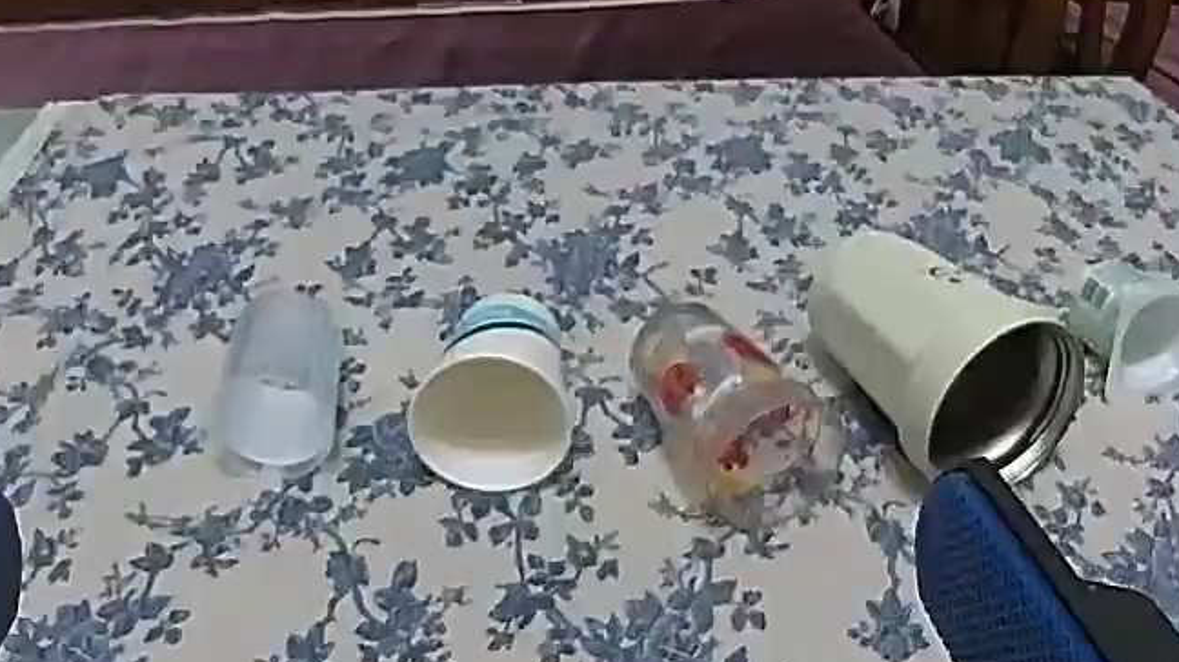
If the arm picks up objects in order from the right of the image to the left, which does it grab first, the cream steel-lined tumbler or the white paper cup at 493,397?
The cream steel-lined tumbler
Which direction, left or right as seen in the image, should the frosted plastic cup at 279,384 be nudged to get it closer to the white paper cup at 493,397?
Right
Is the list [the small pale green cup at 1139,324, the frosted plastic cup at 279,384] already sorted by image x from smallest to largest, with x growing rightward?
No
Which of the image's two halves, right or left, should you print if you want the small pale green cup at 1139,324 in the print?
Right
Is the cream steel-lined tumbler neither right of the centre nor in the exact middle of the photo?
No
